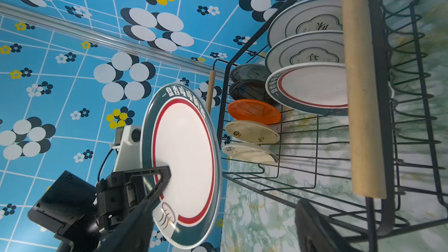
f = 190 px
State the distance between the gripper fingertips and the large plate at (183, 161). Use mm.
About 164 mm from the large plate at (183, 161).

